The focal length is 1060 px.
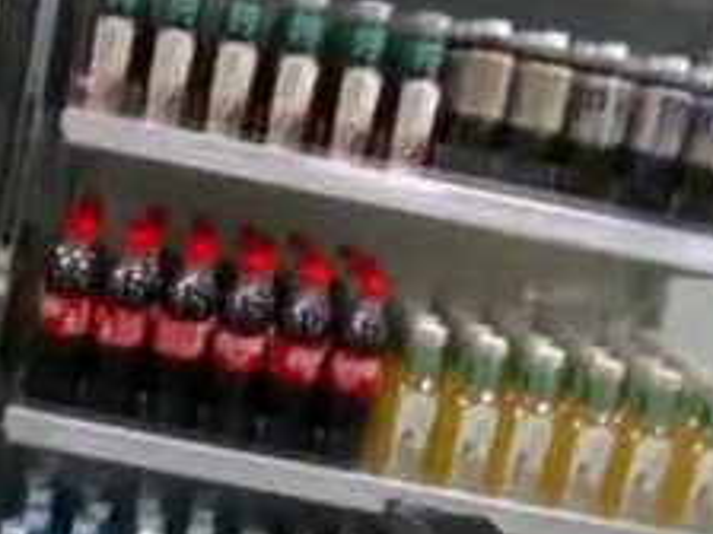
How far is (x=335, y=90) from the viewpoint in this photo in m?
1.290

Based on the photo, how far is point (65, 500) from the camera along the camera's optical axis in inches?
54.61

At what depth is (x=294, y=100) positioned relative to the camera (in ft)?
4.149

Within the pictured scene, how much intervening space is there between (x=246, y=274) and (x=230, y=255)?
0.209 meters

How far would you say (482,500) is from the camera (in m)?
1.303

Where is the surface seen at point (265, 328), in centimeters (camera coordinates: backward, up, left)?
(-127.4, -7.5, 11.3)

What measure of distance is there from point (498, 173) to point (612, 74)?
0.171 meters

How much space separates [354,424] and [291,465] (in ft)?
0.344

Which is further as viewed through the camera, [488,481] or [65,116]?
[488,481]

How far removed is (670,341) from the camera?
64.29 inches

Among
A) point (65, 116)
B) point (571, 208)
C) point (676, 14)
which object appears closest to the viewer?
point (65, 116)

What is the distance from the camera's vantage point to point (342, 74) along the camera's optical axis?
1.283m

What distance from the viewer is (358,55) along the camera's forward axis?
4.182ft

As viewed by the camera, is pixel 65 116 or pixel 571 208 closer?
pixel 65 116

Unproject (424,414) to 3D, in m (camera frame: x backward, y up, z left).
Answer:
(-1.303, -0.178, -0.077)

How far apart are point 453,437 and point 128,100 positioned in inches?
22.21

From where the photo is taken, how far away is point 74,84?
120.2cm

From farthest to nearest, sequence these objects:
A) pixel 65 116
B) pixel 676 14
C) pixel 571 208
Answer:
pixel 676 14 → pixel 571 208 → pixel 65 116

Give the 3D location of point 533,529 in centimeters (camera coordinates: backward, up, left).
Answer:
(-131.9, -31.7, -20.6)

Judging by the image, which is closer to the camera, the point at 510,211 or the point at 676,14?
the point at 510,211

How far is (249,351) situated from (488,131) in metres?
0.388

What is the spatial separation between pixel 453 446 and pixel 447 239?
1.299 ft

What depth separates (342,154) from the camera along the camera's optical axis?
4.237ft
